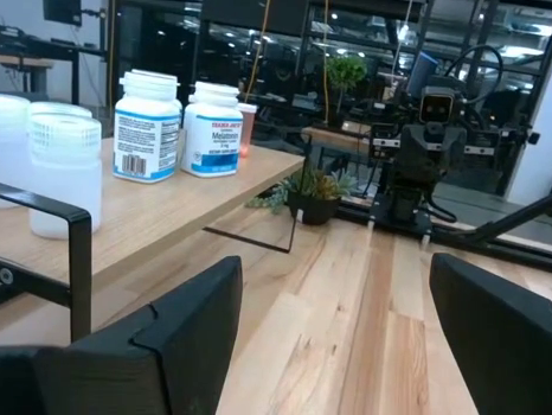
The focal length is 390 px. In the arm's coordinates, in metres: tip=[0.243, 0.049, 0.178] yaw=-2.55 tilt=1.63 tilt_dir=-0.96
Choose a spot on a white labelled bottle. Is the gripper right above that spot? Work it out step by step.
White labelled bottle: at (211, 114)
Where the gripper would land: below the picture
Offset right in the picture ≈ -0.095 m
Offset up in the picture ≈ 0.247 m
Picture right, in the arm's axes = (cos(yaw), sin(yaw)) = (cos(-2.55), sin(-2.55)) = (-0.830, -0.558)
Picture up, in the arm's axes = (-sin(yaw), cos(yaw)) = (0.558, -0.830)
Move = offset right × picture right + offset up × picture up = -0.095 × (-0.830, -0.558) + 0.247 × (0.558, -0.830) = (0.217, -0.152) m
Target = tip + move = (0.243, 0.049) + (0.217, -0.152) = (0.460, -0.103) m
Distance to move = √(0.217² + (-0.152)²) = 0.265 m
Lined up (within 0.02 m)? 0.265 ≥ 0.02, so no
